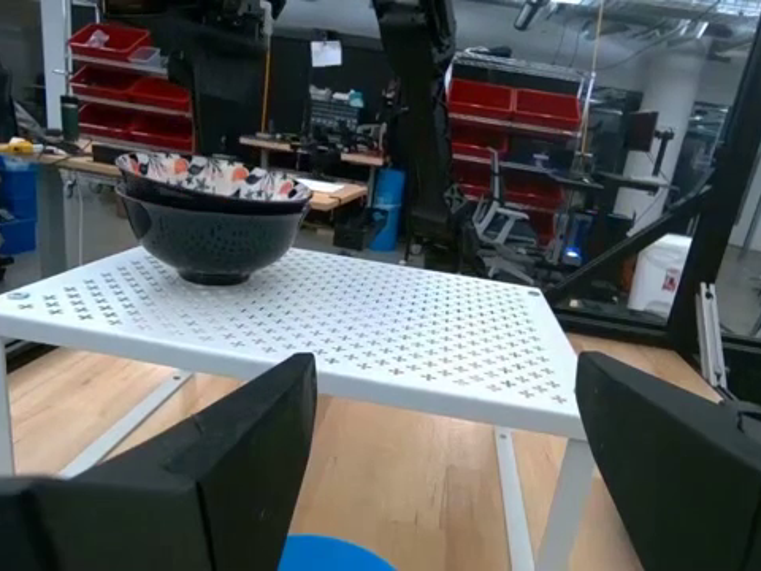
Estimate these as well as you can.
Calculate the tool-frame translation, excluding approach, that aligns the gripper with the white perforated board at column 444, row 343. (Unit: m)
The gripper should go 0.01 m right and 0.07 m down.

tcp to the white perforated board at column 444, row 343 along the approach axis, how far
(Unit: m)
0.17 m forward.

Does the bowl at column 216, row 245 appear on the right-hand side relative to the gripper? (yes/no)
No

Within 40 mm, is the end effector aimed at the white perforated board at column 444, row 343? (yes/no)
No

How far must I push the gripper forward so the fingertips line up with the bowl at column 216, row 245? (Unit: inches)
The bowl at column 216, row 245: 8 in.

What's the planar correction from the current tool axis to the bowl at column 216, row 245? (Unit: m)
The sideways and vertical offset from the gripper's axis to the bowl at column 216, row 245 is 0.12 m left and 0.02 m down.

